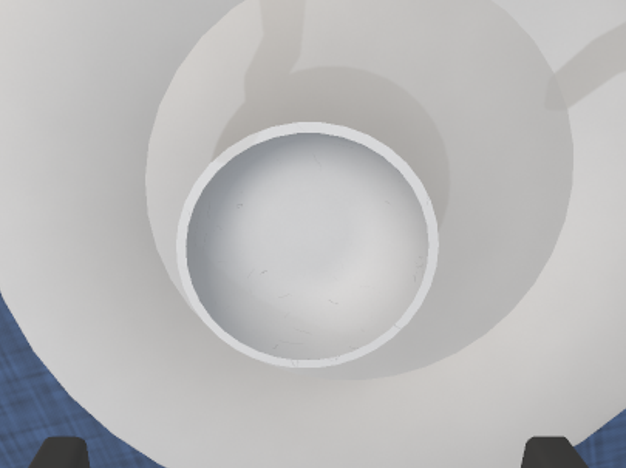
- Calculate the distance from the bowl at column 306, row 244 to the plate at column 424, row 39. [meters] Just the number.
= 0.074
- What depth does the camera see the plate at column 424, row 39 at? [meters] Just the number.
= 0.211
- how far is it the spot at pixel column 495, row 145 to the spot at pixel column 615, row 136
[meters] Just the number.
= 0.037
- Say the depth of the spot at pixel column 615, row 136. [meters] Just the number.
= 0.219
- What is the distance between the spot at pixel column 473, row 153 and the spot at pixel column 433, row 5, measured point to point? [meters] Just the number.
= 0.048
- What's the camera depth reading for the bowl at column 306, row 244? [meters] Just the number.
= 0.227
